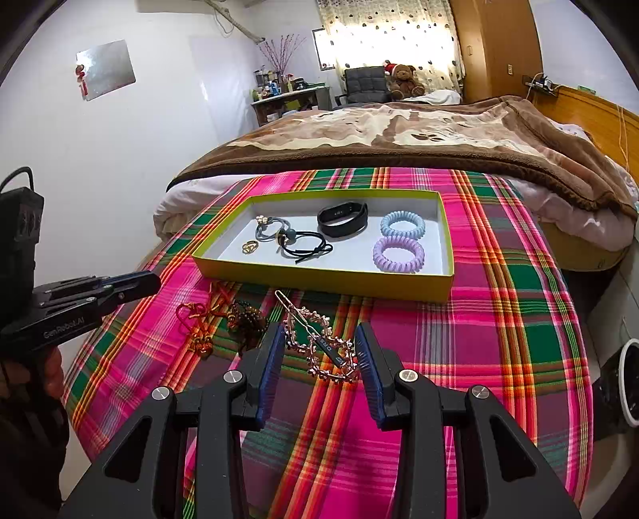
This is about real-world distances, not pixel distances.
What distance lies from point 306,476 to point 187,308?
0.707 ft

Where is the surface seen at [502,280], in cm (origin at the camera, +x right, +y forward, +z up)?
(18.0, 19.0, -1.2)

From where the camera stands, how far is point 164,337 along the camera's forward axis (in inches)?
8.81

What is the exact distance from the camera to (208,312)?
0.241m

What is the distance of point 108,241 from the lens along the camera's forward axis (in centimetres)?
102.7

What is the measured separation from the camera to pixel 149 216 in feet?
4.238

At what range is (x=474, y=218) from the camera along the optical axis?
26.6 cm

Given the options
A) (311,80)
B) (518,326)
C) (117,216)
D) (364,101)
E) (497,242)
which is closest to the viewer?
(518,326)

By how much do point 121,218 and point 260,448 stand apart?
154.2 centimetres

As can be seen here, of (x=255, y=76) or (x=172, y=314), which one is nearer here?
(x=172, y=314)

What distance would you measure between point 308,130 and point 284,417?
3.731 ft

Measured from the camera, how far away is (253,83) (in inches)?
79.85

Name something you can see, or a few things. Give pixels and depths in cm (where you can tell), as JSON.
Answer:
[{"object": "shallow yellow-green tray", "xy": [447, 235], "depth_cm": 21.0}, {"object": "rose-gold clip", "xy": [320, 343], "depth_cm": 12.7}, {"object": "red knotted cord", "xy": [196, 319]}]

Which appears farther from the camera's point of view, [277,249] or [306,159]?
[306,159]

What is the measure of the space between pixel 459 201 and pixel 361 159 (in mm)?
317

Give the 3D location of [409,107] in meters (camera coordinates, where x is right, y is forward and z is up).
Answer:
(0.644, 1.379, 1.132)

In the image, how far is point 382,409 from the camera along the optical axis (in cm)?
6.8

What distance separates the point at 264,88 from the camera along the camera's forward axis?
2072 mm
